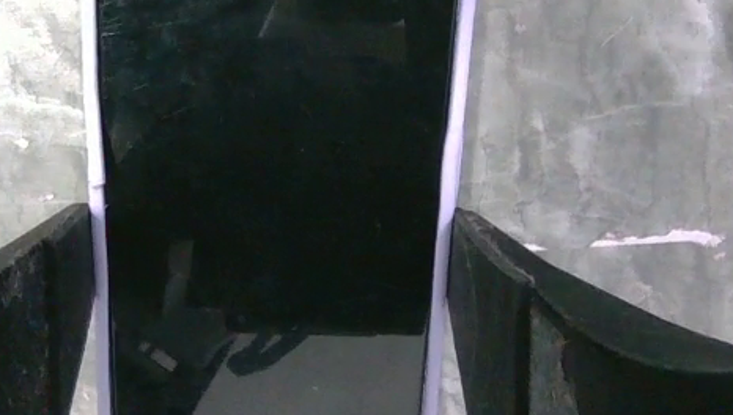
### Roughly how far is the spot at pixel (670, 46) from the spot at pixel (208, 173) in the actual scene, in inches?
4.0in

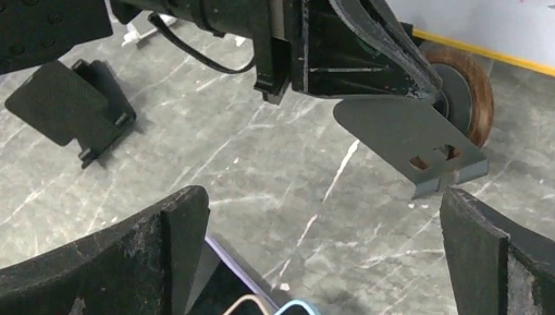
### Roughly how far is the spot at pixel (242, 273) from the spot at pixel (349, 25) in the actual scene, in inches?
9.5in

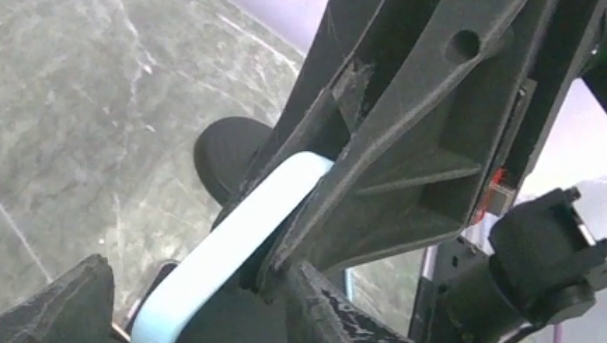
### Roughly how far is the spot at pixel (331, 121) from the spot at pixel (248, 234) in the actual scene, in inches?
1.8in

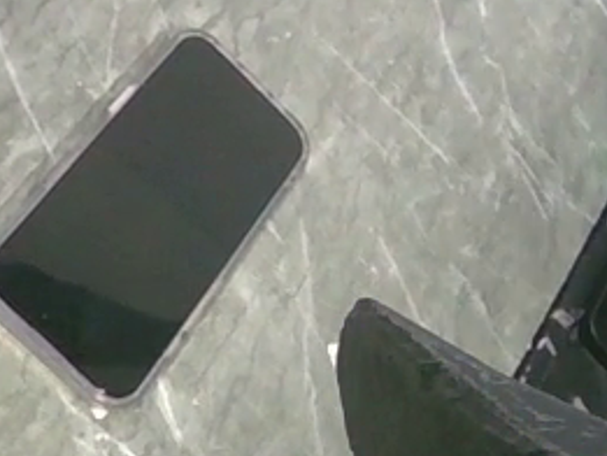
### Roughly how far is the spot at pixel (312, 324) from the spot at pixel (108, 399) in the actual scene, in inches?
4.0in

